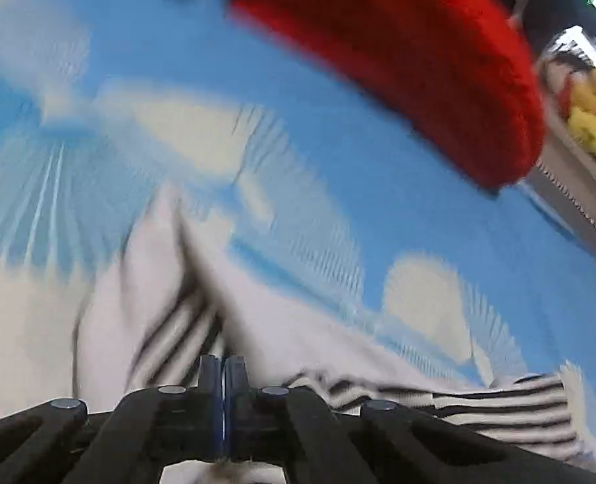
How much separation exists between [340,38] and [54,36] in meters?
0.41

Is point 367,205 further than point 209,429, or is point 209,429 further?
point 367,205

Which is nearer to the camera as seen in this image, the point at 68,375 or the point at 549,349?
the point at 68,375

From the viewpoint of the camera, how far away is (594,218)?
52.56 inches

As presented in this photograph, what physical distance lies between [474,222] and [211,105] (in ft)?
1.38

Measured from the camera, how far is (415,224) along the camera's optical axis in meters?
0.55

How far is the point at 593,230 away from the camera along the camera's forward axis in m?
1.26

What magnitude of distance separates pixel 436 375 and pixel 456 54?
447mm

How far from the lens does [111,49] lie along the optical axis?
1.340 ft

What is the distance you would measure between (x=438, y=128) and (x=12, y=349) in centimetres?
68.0

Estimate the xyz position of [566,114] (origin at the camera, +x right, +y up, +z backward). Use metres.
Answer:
(0.828, 0.381, -1.301)

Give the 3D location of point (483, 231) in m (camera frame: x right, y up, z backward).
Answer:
(0.269, 0.015, -0.675)

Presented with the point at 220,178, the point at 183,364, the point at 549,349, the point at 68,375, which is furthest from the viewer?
the point at 549,349

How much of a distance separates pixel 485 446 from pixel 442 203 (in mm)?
591

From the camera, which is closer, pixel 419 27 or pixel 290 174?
pixel 290 174

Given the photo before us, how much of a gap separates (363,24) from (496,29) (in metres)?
0.19

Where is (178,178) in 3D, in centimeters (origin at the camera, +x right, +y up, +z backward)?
(-8.7, 4.7, -35.0)

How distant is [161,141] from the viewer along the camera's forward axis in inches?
14.15

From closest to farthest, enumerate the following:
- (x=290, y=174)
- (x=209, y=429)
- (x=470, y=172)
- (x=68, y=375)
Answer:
(x=209, y=429), (x=68, y=375), (x=290, y=174), (x=470, y=172)

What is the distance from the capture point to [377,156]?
0.60 meters

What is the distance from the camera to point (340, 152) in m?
0.54

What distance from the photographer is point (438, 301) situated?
0.48 metres

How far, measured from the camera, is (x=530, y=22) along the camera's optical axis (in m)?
0.79
